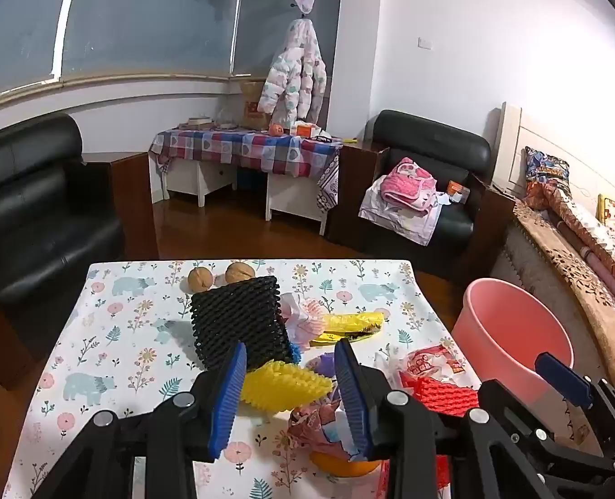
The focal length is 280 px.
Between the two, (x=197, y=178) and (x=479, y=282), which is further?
(x=197, y=178)

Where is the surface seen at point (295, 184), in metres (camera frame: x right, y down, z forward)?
(-0.063, -0.363, 1.528)

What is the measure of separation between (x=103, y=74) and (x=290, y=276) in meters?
1.659

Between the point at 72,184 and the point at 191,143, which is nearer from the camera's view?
the point at 72,184

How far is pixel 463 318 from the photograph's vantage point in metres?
0.334

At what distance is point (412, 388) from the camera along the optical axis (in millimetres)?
216

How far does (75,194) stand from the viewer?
884mm

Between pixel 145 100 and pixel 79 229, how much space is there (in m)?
1.164

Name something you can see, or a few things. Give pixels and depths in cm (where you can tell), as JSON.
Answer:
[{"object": "orange", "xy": [344, 466], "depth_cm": 16.3}, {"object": "yellow foam net", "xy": [285, 386]}, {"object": "yellow wrapper", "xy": [349, 327], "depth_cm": 30.0}, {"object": "bed", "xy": [588, 260]}, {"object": "floral table", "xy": [122, 332], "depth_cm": 25.9}, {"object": "black foam net", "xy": [240, 324]}]

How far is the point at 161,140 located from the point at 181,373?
1872mm

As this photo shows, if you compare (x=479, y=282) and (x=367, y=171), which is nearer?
(x=479, y=282)

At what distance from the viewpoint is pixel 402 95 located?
1648 millimetres

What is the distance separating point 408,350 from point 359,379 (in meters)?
0.253

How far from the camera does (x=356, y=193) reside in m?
1.350

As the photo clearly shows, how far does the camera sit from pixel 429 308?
0.360 meters

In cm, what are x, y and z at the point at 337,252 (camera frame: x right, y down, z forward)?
(15.9, 1.5, 146.1)

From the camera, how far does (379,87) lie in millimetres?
1681

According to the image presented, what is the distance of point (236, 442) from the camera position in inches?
7.20
